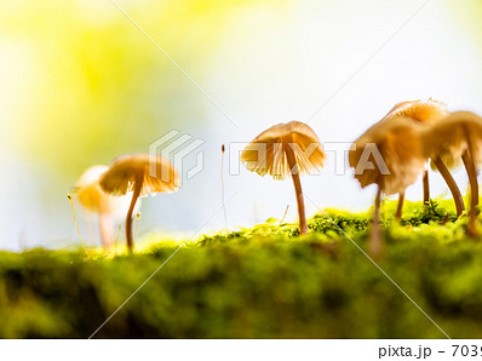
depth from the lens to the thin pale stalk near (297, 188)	15.5 cm
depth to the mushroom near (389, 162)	12.9 cm
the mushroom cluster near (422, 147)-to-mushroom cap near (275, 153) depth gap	4.9 cm
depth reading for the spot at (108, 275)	11.0 cm
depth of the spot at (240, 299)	10.7 cm
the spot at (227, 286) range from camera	10.8 cm
